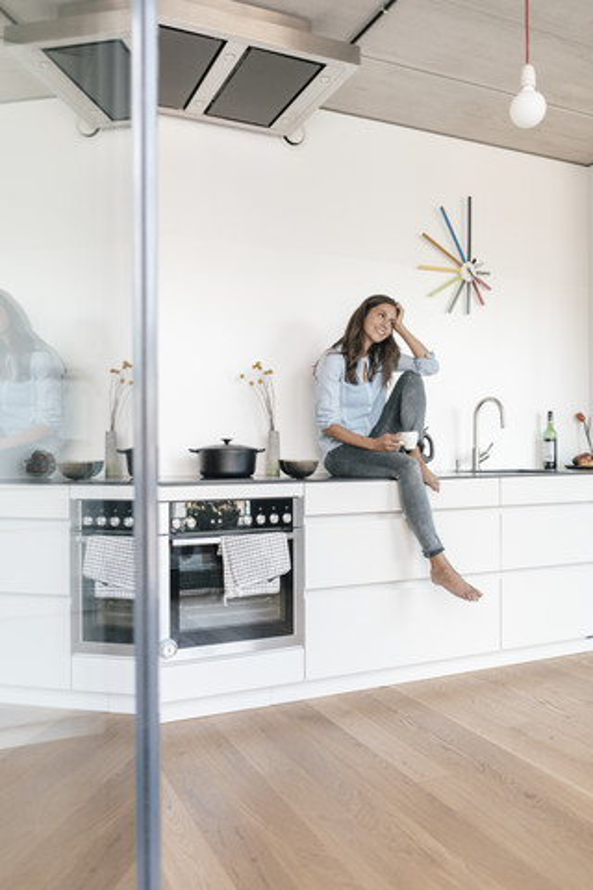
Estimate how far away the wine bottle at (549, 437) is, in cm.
383.2
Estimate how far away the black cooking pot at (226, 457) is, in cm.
273.0
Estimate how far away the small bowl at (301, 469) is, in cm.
282.8
